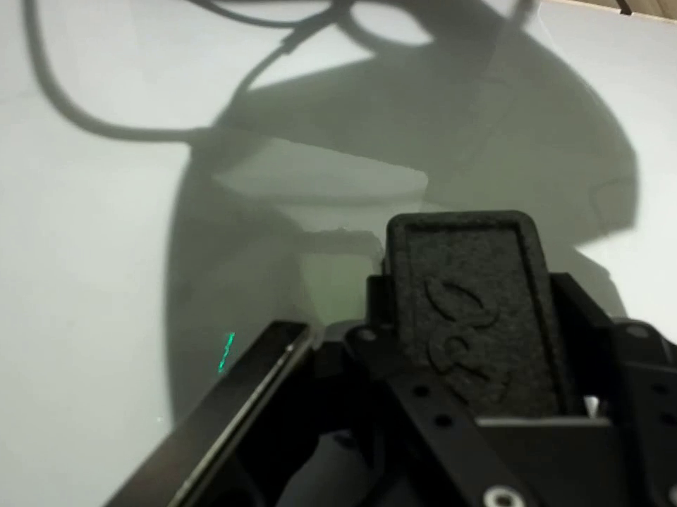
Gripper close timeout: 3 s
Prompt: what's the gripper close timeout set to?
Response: The gripper close timeout is 3 s.

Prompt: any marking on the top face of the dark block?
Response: Yes, it has a curvy, swirl-like design pressed into it inside a rectangular border.

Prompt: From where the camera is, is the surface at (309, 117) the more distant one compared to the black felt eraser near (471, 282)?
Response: yes

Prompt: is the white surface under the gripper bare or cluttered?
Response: mostly bare

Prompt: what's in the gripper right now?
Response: a dark rectangular block

